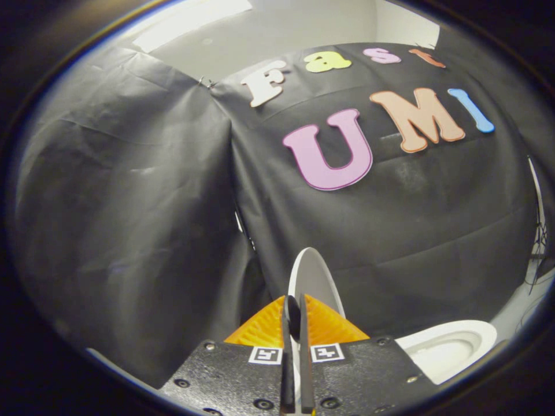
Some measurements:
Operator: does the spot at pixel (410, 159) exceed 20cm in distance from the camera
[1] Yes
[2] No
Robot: 1
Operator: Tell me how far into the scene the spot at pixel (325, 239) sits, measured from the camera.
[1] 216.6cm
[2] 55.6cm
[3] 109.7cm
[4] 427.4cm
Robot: 2
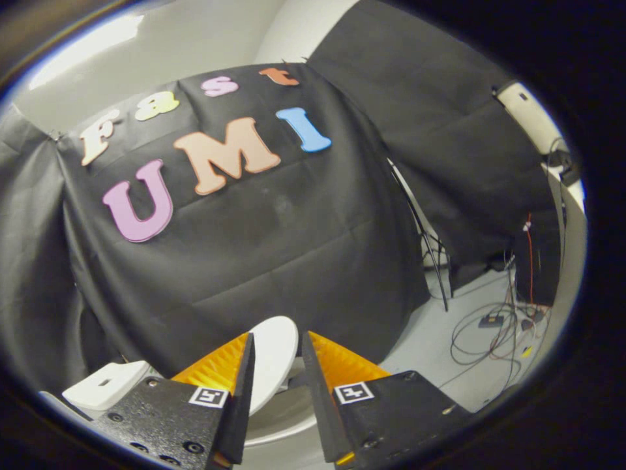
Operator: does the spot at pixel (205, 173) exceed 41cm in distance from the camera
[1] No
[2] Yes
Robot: 2
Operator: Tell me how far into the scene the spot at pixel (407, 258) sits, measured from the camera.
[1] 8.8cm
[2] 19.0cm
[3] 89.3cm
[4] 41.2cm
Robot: 3
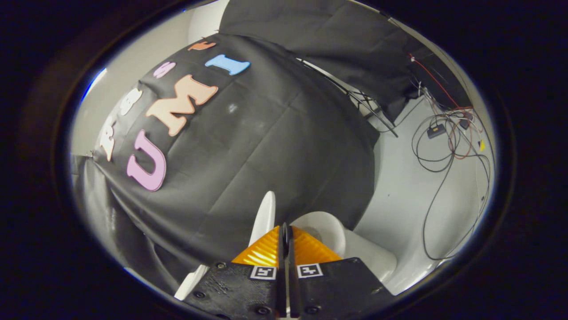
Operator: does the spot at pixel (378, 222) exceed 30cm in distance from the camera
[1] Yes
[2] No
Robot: 1
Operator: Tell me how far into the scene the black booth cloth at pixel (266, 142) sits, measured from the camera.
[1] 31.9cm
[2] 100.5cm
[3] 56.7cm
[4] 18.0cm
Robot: 3
